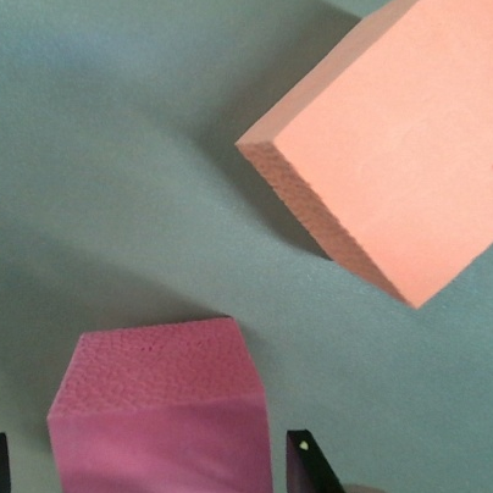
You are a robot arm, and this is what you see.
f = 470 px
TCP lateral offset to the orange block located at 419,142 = Right 7 centimeters.
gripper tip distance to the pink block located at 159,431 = 4 centimeters.
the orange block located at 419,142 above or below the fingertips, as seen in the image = Above.
